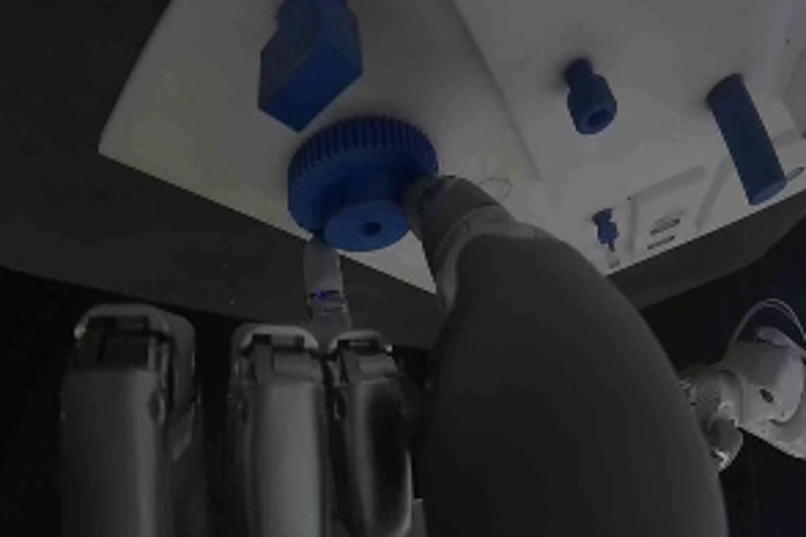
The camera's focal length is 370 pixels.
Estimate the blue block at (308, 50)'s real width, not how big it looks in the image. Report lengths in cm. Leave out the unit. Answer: 2.5
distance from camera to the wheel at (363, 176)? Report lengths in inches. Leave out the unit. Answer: 4.8
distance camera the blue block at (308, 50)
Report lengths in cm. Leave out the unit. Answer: 6.4
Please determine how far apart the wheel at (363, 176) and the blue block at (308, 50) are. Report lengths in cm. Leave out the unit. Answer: 5.9
